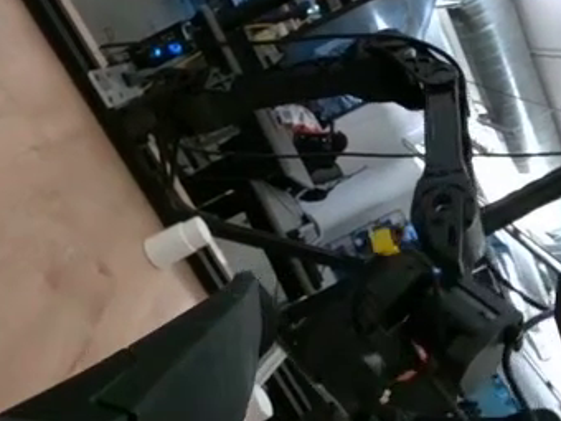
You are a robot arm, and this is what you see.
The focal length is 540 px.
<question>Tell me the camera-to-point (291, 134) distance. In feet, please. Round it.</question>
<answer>5</answer>
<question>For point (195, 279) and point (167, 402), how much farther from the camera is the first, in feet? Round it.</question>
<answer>2</answer>
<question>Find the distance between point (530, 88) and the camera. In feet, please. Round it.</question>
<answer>15</answer>
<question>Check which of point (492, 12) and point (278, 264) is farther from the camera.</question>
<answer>point (492, 12)</answer>
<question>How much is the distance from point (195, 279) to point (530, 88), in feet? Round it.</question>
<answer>15</answer>
